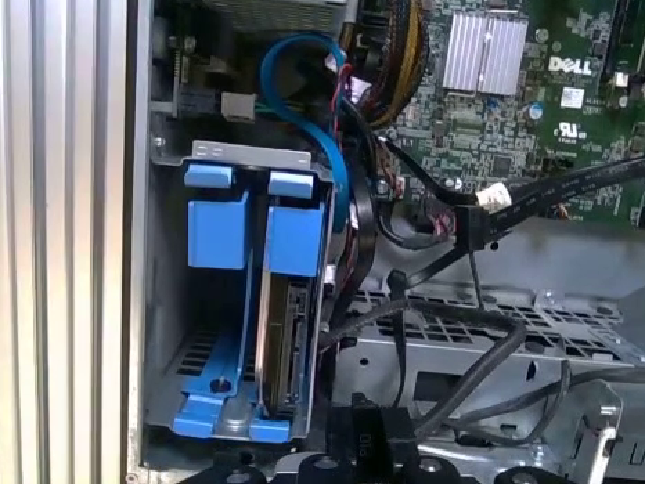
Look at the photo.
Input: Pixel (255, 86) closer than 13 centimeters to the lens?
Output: no
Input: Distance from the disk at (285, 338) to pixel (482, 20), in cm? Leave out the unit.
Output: 21.6
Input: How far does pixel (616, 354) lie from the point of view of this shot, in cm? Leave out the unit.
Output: 29.8
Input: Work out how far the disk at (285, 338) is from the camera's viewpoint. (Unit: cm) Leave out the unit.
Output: 22.6
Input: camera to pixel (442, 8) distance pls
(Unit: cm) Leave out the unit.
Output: 31.8
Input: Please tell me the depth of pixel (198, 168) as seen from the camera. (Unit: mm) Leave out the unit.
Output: 201
